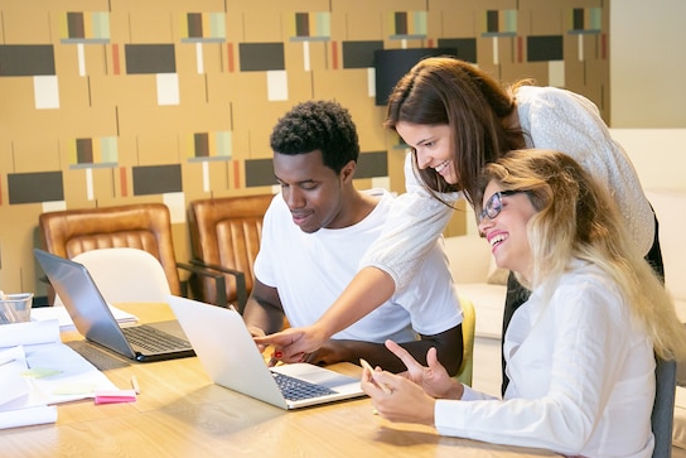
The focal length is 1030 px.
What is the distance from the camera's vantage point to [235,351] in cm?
192

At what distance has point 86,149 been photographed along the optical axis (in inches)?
194

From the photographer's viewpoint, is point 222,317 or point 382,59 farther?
point 382,59

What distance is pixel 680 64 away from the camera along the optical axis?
572 centimetres

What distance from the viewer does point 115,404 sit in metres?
2.01

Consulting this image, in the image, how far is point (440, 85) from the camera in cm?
207

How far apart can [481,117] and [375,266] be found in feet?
1.61

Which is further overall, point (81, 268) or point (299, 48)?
point (299, 48)

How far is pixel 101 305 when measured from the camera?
2365mm

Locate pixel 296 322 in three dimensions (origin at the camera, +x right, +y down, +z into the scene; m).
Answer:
(-0.12, 0.25, 2.80)

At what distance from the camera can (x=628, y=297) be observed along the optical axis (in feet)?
5.56

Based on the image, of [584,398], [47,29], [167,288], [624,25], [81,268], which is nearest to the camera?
[584,398]

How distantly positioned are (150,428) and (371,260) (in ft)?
2.46

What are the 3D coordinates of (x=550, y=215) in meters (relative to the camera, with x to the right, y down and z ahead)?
(0.35, -0.02, 1.76)

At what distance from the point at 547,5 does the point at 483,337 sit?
7.91 ft

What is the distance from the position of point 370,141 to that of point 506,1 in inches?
44.8

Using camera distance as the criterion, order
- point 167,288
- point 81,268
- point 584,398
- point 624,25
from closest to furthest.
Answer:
point 584,398
point 81,268
point 167,288
point 624,25

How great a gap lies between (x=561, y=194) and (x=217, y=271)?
3243 mm

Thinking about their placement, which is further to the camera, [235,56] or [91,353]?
[235,56]

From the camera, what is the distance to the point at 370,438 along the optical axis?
171cm

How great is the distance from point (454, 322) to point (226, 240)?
8.98 feet

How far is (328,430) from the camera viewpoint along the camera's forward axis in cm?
177

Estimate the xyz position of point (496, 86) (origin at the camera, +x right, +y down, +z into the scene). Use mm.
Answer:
(315, -293, 2122)
